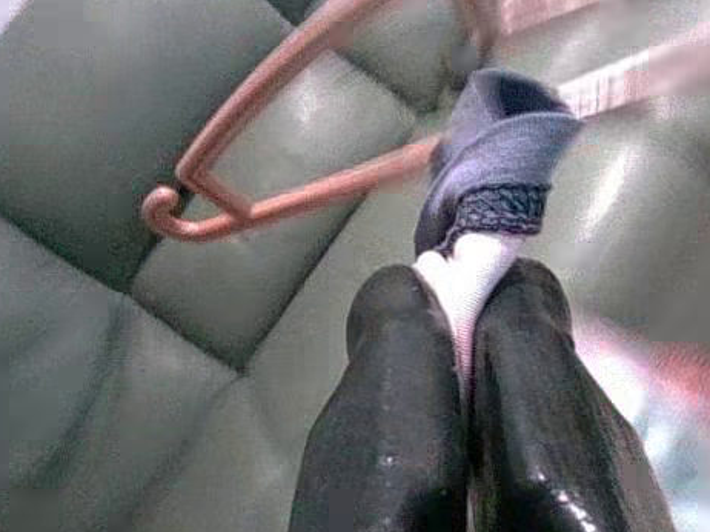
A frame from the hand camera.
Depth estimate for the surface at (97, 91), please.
Its depth is about 0.929m.

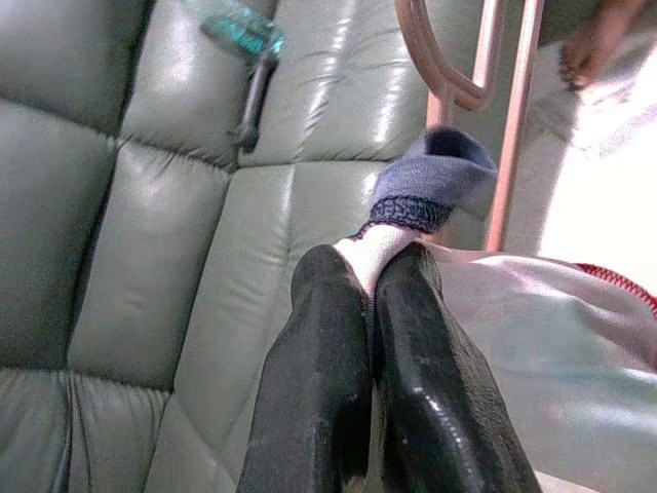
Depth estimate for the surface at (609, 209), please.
Its depth is about 0.735m.

